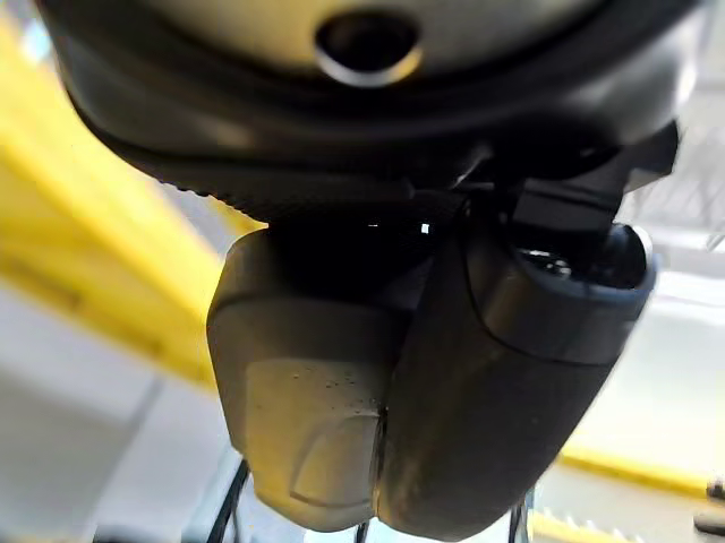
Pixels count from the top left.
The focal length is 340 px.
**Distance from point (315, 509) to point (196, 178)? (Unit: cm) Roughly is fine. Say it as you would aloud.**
fourteen centimetres

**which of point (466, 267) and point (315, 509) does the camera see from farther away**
point (315, 509)

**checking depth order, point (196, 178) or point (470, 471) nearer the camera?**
point (196, 178)

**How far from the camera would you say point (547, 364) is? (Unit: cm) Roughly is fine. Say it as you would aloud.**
seven centimetres

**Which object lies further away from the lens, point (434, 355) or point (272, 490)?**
point (272, 490)

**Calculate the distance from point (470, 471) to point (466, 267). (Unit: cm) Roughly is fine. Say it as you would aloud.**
six centimetres

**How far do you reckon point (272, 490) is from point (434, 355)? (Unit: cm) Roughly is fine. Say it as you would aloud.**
eleven centimetres

